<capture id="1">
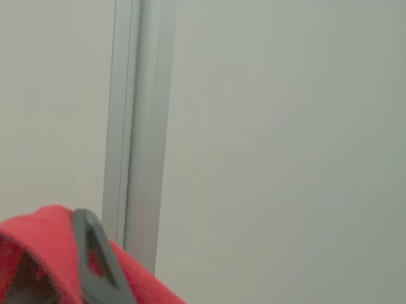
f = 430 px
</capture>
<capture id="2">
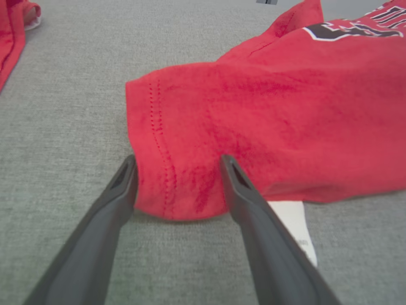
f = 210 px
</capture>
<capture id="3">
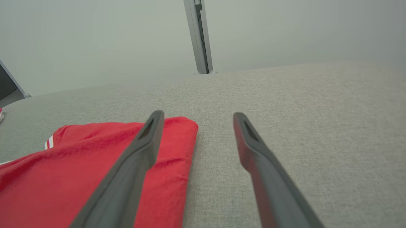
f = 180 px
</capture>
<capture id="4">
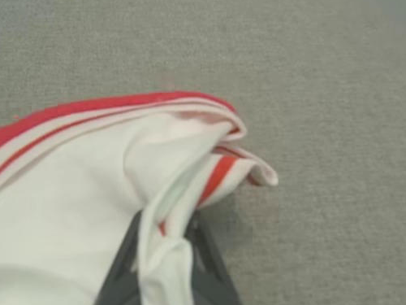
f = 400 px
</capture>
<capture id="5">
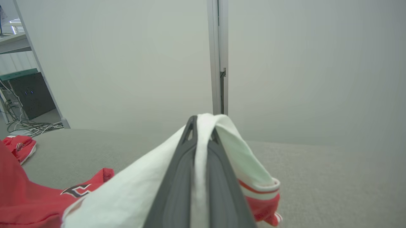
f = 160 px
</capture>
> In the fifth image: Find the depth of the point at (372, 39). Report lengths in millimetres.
approx. 431 mm
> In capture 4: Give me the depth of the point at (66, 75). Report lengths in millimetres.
approx. 206 mm
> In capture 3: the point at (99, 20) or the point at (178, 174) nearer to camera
the point at (178, 174)
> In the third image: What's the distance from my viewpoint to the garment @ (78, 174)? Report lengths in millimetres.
approx. 172 mm
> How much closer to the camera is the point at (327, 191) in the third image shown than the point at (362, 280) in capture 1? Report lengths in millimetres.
497 mm
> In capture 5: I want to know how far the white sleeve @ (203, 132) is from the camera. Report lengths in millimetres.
approx. 85 mm
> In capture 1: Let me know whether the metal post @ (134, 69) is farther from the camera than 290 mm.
yes
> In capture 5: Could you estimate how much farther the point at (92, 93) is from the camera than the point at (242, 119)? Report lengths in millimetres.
approx. 158 mm
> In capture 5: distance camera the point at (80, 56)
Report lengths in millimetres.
approx. 735 mm
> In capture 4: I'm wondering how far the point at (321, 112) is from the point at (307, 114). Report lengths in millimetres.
approx. 8 mm
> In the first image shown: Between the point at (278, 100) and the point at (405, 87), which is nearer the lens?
the point at (278, 100)
